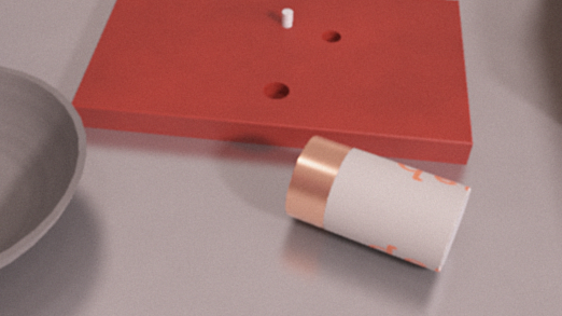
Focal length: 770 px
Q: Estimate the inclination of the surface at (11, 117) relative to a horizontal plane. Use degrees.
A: About 47 deg.
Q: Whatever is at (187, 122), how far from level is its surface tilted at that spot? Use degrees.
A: About 89 deg.
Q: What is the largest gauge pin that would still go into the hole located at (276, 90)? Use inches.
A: About 0.5 inches.
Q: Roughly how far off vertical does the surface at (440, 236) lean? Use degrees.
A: About 34 deg.
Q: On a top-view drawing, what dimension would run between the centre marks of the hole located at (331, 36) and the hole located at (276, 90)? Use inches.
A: About 1.9 inches.
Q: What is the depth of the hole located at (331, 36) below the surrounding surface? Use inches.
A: About 0.2 inches.
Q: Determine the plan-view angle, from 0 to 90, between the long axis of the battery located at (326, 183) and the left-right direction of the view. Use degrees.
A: About 25 deg.
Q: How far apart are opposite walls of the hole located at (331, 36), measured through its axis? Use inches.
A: About 0.4 inches.
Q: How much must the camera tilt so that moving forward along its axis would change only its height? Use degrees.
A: About 45 deg.
